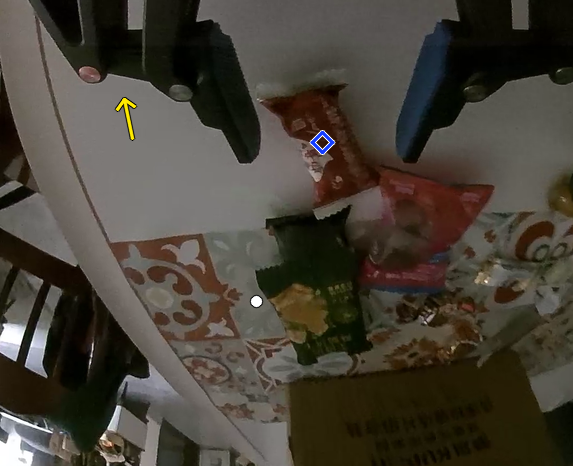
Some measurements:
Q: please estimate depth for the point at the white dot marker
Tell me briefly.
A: 20.5 cm.
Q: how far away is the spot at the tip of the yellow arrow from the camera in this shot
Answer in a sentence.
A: The camera is 12.5 cm from the spot at the tip of the yellow arrow.
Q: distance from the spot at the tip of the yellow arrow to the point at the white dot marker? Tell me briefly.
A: About 14.1 cm.
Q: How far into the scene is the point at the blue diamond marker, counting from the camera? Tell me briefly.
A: Roughly 11.9 cm from the viewpoint.
